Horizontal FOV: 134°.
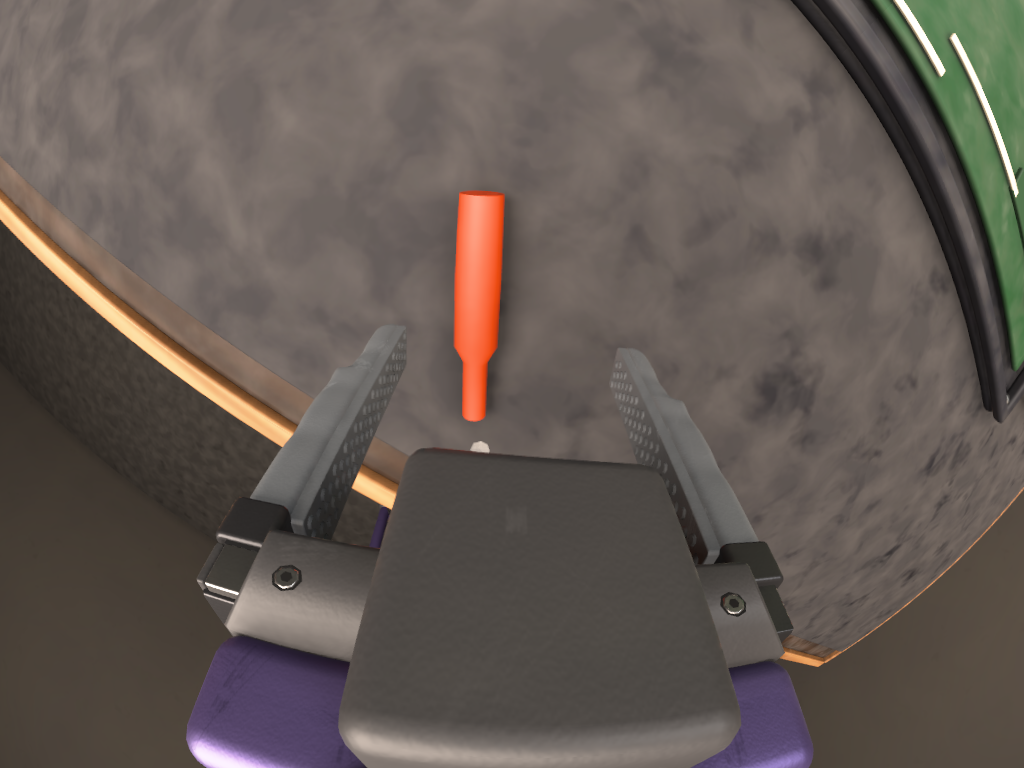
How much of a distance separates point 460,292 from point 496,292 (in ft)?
0.060

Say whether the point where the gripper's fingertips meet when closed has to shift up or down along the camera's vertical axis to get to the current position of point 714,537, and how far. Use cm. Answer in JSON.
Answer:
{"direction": "down", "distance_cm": 4.4}

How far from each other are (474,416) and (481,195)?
0.127m

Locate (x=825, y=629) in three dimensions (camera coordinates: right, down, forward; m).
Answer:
(0.487, 0.382, 0.485)

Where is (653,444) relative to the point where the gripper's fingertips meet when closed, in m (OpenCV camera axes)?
(0.040, 0.028, -0.049)

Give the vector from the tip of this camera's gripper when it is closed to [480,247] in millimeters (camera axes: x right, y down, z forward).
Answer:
(-15, -54, 34)

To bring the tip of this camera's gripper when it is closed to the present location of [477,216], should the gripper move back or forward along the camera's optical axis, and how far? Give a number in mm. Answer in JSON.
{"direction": "forward", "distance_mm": 26}

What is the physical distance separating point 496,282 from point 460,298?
2.0cm

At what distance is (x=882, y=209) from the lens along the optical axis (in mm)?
200

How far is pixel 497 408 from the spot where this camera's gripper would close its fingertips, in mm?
108

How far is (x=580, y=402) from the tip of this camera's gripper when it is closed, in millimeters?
114

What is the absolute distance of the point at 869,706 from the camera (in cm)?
93.2

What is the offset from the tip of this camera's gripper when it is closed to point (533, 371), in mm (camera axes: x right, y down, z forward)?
(13, 4, 92)

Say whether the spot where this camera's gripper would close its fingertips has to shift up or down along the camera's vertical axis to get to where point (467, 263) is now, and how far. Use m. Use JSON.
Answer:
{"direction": "up", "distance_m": 0.047}

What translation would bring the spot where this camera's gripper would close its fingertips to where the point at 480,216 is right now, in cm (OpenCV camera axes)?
(-1.4, -6.7, 2.6)

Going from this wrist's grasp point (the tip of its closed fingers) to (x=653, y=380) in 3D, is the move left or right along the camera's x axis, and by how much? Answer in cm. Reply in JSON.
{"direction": "right", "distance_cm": 4.8}

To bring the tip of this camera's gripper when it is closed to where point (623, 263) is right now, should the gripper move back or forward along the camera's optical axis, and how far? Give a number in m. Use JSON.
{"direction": "forward", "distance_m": 0.059}

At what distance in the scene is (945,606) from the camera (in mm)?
902

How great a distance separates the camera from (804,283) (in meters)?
0.229

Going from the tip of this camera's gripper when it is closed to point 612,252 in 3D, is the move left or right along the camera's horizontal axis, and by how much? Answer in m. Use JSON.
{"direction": "right", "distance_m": 0.054}
